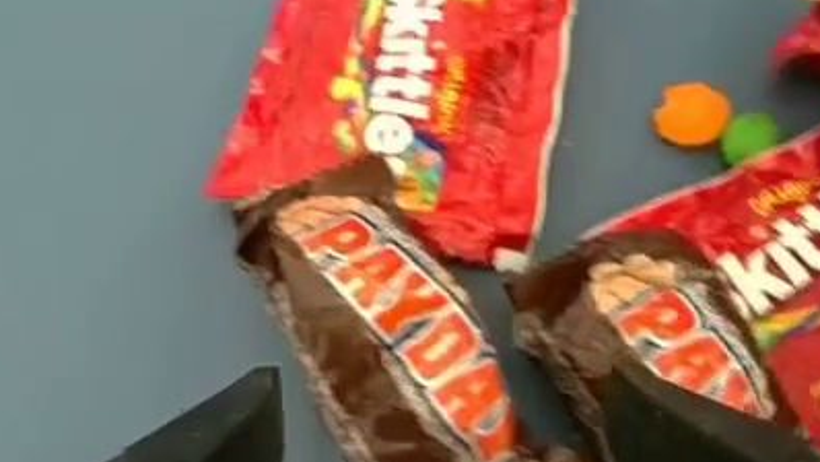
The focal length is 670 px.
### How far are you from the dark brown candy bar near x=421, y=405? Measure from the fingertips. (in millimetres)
roughly 5 millimetres

